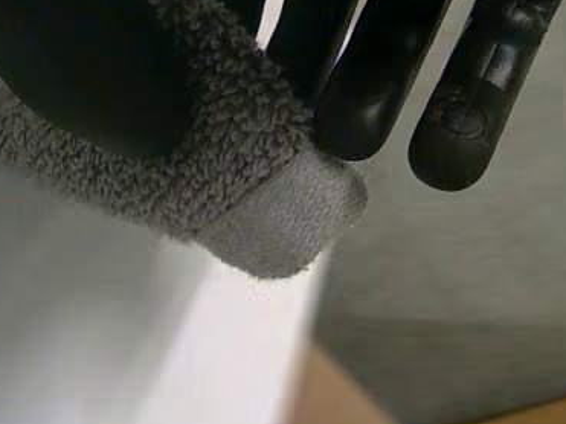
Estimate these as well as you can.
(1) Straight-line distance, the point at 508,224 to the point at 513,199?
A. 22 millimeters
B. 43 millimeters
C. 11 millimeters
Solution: B
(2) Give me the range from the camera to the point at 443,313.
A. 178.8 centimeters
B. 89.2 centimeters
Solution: B
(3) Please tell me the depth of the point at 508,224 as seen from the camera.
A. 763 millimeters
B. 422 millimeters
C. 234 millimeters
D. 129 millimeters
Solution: A
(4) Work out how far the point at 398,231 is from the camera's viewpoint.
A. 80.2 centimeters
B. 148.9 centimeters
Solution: A
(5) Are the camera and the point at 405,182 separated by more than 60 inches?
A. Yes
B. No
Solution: B
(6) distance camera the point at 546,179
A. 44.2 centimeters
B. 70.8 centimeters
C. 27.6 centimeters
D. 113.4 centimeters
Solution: B
